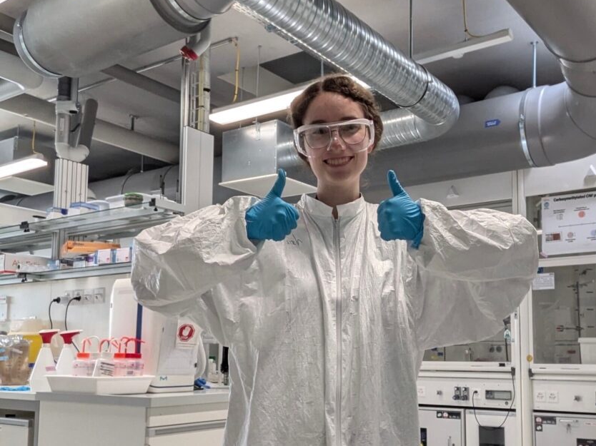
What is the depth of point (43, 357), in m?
2.873
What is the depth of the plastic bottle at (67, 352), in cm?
265.0
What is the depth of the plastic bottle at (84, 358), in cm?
247.5
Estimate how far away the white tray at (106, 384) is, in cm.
237.7
